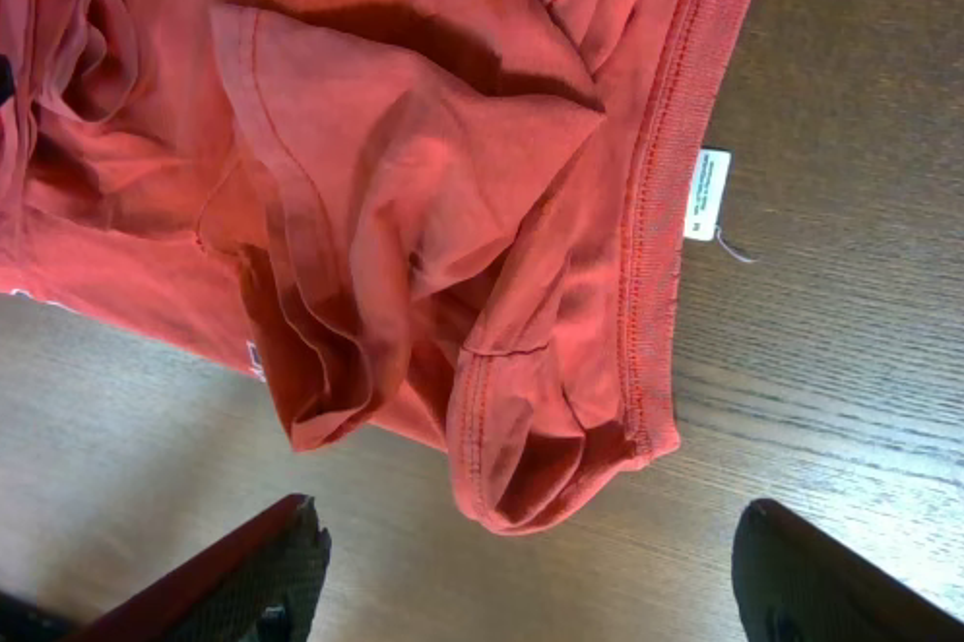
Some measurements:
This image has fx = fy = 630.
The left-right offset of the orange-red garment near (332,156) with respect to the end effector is 7.1 centimeters to the left.
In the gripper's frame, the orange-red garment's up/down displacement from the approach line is 2.4 centimeters up.
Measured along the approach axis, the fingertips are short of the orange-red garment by 15.6 centimeters.
